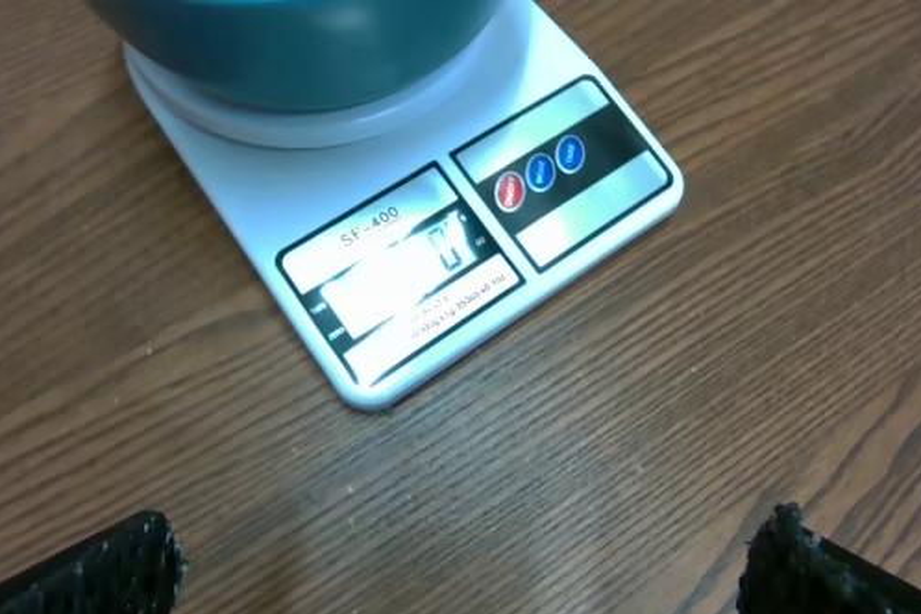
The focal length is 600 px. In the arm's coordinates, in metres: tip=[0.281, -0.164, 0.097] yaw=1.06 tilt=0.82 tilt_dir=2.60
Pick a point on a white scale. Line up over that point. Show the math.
White scale: pixel (429, 204)
Where the gripper would land: (455, 555)
Error right in the image: about -0.012 m
Error up in the image: about 0.115 m
Image right, in the arm's axes = (cos(yaw), sin(yaw)) = (cos(1.06), sin(1.06)) = (0.489, 0.872)
Image up, in the arm's axes = (-sin(yaw), cos(yaw)) = (-0.872, 0.489)
Move = error right * image right + error up * image up = -0.012 * (0.489, 0.872) + 0.115 * (-0.872, 0.489) = (-0.106, 0.046) m
Goal = tip + move = (0.281, -0.164) + (-0.106, 0.046) = (0.175, -0.118) m
Length of the move = sqrt((-0.106)^2 + 0.046^2) = 0.116 m
Lined up before the move (within 0.02 m)? 0.116 >= 0.02, so no
